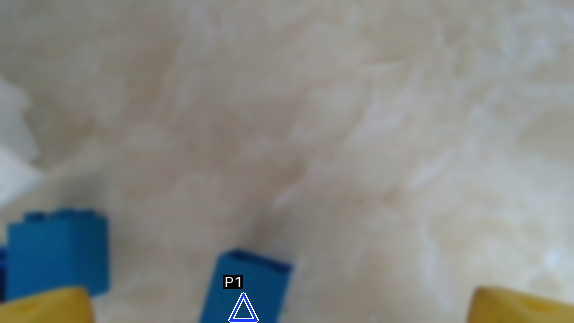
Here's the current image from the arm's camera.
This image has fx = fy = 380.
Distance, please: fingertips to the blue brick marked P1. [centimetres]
7.3 cm
